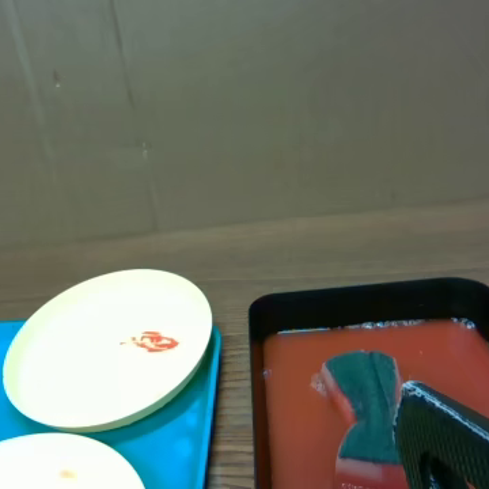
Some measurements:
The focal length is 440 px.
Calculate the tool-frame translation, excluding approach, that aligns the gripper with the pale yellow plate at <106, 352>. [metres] To center the pale yellow plate at <106, 352> on the tool axis, the gripper moves 0.070 m to the left and 0.183 m down.
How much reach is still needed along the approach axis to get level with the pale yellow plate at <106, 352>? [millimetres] Along where the gripper points, the separation between its tips and the pale yellow plate at <106, 352> is 247 mm.
